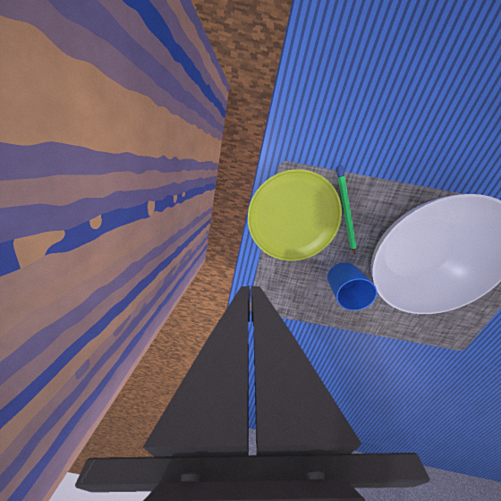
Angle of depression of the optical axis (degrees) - 67 deg
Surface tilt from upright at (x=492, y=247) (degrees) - 38 deg
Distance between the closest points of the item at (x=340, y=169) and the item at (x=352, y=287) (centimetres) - 1.6cm
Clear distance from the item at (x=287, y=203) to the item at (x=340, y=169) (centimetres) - 0.6cm
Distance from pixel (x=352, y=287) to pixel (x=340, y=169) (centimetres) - 18.9cm
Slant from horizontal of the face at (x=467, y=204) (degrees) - 52 deg
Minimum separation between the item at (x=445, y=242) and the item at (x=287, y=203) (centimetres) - 5.3cm
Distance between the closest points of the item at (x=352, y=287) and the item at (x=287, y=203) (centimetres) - 4.1cm
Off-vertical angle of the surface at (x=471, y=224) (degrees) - 49 deg
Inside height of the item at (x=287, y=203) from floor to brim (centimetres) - 0.9cm
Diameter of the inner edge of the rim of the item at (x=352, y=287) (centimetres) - 5.1cm
